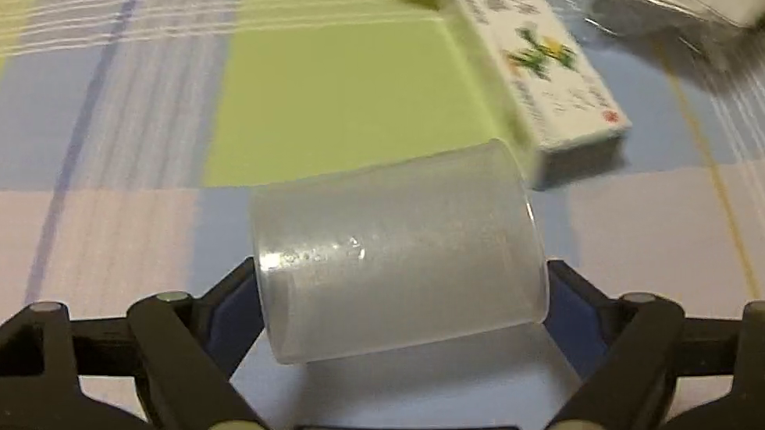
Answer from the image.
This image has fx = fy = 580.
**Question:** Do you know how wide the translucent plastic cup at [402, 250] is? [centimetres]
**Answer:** 4.5 centimetres.

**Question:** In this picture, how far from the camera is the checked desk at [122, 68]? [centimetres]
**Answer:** 27.1 centimetres.

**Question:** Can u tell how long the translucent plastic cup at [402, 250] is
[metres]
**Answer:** 0.065 metres.

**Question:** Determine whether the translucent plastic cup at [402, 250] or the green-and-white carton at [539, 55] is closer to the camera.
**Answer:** The translucent plastic cup.

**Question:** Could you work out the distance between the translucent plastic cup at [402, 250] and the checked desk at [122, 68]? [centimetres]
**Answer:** 21.0 centimetres.

